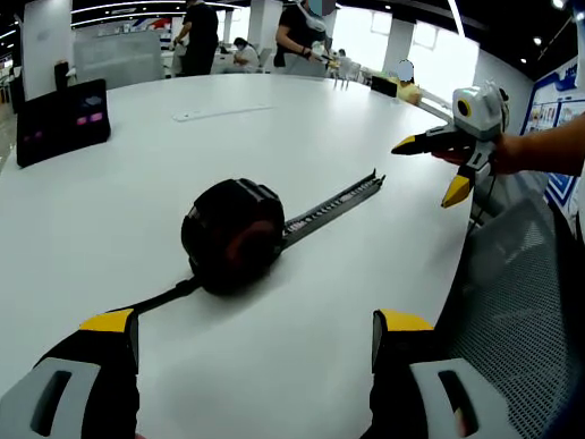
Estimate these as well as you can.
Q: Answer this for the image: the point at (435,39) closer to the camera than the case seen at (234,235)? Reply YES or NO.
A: NO
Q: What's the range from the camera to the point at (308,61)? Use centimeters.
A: That's 143.4 centimeters.
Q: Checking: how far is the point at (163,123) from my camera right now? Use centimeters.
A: Looks like 45.6 centimeters.
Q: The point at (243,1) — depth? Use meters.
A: Approximately 4.446 meters.
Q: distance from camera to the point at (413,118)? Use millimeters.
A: 1086 millimeters or so.
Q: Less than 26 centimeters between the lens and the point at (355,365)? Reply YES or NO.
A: YES
